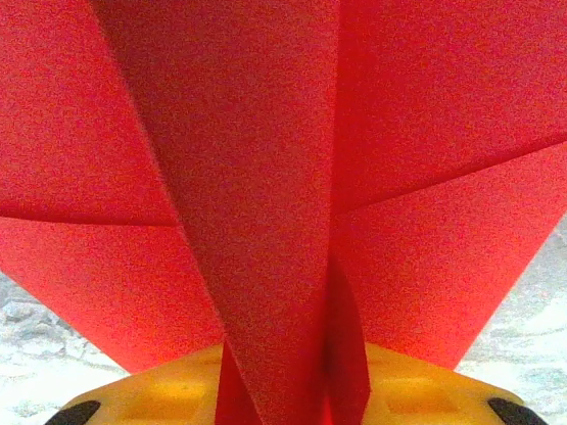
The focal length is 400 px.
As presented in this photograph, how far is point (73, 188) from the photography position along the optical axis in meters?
0.08

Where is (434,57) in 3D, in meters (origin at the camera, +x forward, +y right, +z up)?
(0.071, 0.027, 0.028)

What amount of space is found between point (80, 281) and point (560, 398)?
114mm

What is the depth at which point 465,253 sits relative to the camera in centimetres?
8.1

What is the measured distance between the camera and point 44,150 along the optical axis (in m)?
0.08

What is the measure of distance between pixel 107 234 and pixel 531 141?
86 millimetres

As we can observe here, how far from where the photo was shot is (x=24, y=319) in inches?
3.68

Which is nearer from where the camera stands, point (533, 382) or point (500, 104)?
point (500, 104)

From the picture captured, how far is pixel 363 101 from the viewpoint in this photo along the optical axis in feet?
0.24

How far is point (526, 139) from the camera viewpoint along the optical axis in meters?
0.07

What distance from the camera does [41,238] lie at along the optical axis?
0.09m

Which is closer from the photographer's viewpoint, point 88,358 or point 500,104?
point 500,104

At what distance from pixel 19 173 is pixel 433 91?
0.08 m

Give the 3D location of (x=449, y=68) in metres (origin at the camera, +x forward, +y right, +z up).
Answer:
(0.071, 0.030, 0.026)

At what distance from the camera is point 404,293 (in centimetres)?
8.5

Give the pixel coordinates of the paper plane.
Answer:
(261, 148)

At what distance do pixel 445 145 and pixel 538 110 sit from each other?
0.057ft
